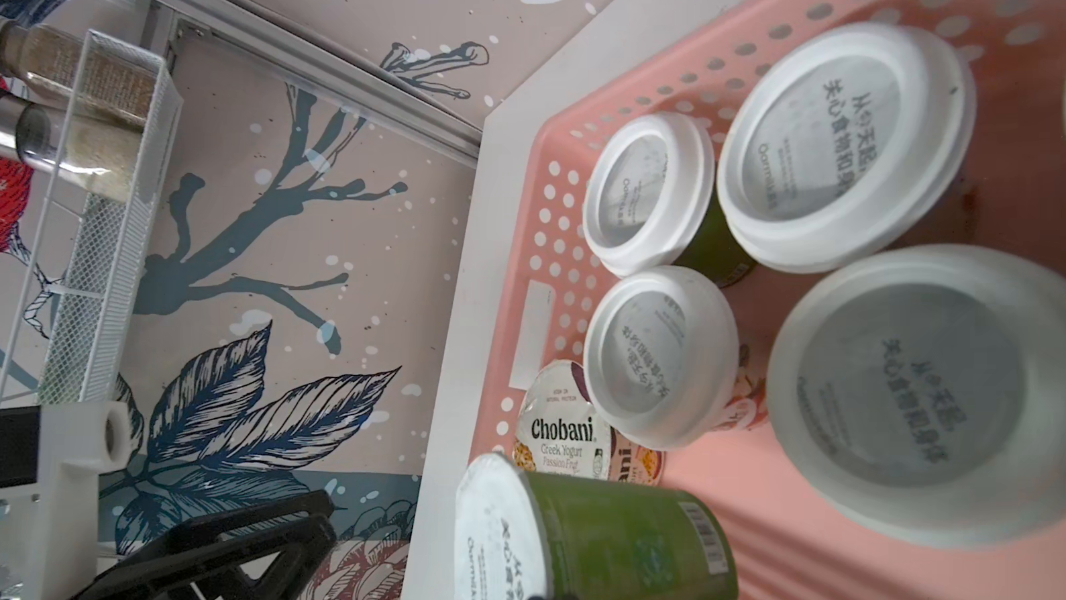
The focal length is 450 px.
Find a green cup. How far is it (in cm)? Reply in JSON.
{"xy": [628, 546], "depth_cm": 10.5}
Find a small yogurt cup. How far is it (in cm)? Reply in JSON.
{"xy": [851, 130], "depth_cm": 13.7}
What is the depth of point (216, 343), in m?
0.514
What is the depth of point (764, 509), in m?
0.212
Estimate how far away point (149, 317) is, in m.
0.482
